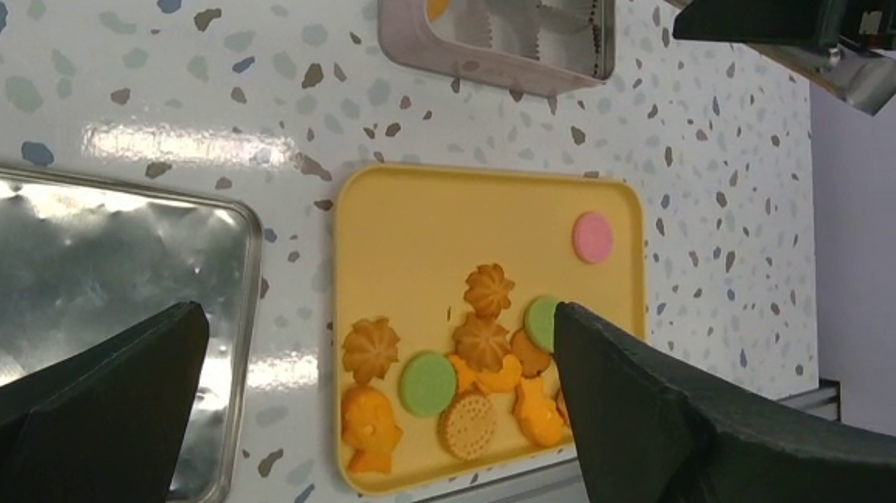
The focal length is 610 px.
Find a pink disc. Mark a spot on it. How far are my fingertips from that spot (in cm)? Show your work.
Where the fingertips would meet: pixel (377, 315), depth ≈ 14.8 cm
Pink disc: pixel (591, 232), depth ≈ 52.0 cm
Ahead = object depth - fingertip depth = 52.0 - 14.8 = 37.2 cm
Right of the fingertips ≈ 16.4 cm
Down from the fingertips ≈ -0.9 cm
Distance = √(ahead² + right² + down²) = √(37.2² + 16.4² + (-0.9)²) = 40.7 cm
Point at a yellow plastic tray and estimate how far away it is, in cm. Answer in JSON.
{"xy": [417, 226], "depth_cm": 43.2}
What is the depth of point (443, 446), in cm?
43.3
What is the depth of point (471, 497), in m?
0.450
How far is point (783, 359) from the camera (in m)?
0.696
